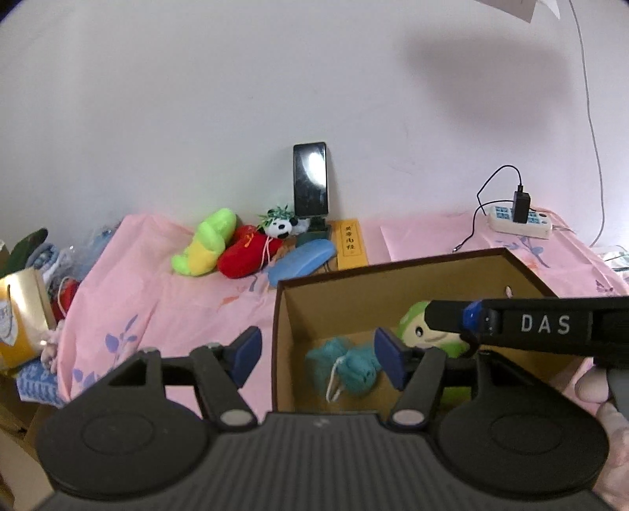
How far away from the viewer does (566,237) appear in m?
0.521

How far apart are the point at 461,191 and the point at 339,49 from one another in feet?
1.391

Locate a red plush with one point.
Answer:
(247, 255)

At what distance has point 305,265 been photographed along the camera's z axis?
0.486m

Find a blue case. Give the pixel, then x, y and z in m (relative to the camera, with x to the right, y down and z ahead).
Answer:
[302,261], at (-0.037, 0.000, 0.490)

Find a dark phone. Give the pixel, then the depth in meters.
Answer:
(310, 178), 0.576 meters

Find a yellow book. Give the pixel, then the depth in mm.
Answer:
[350, 243], 586 mm

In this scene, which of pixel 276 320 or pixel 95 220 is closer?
pixel 276 320

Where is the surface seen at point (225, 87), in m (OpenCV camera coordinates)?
(-0.208, -0.363, 0.511)

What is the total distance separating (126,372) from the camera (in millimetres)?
74

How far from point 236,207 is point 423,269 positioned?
1.547 ft

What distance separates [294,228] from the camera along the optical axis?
604 mm

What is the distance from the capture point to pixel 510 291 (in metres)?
0.340

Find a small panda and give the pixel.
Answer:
(280,227)

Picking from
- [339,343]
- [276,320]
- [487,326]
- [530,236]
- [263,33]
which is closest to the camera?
[487,326]

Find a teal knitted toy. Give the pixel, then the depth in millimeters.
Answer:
[348, 367], 294 millimeters

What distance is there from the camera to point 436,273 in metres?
0.353

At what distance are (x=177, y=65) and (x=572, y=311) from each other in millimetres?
717

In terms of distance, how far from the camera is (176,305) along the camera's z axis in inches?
18.67

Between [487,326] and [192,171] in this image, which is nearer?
[487,326]

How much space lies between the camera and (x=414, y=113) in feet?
1.783

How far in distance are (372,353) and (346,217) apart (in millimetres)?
419

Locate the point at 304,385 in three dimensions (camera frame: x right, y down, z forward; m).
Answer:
(-0.023, 0.144, 0.317)
